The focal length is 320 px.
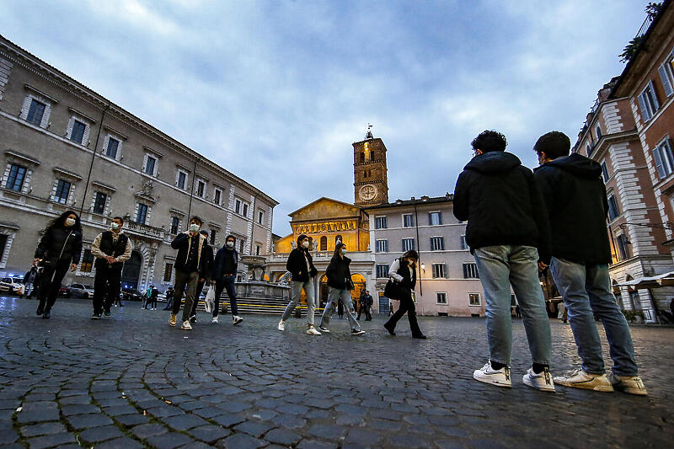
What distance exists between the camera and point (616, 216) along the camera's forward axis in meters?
21.8

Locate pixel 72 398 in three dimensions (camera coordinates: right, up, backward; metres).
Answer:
(-1.60, -1.05, -1.94)

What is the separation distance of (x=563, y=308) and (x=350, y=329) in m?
15.7

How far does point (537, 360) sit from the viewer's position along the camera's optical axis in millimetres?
2719

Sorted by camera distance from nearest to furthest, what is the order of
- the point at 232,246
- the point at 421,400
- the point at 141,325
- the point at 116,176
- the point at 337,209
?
the point at 421,400 → the point at 141,325 → the point at 232,246 → the point at 116,176 → the point at 337,209

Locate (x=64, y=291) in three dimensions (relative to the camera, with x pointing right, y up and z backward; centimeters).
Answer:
(-1825, -451, -2158)

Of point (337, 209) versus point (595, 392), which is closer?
point (595, 392)

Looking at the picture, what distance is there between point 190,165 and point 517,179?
37.4 metres

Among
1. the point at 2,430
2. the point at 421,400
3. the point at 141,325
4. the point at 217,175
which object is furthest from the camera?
the point at 217,175

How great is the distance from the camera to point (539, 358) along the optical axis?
271cm

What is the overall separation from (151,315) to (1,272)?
59.8 feet

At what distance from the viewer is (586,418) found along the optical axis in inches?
75.9

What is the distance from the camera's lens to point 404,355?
171 inches

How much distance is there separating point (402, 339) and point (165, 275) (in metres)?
29.9

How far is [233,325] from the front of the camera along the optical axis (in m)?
7.77

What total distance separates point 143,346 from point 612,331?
4.90 m

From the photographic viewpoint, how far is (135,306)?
1917cm

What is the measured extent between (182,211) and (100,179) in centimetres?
792

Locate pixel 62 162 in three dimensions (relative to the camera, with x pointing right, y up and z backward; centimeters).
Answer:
(-2112, 480, -2481)

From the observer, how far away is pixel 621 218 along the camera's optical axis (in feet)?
68.5

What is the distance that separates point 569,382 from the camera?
109 inches

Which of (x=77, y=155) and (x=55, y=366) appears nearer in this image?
(x=55, y=366)

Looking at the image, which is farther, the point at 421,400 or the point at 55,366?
the point at 55,366
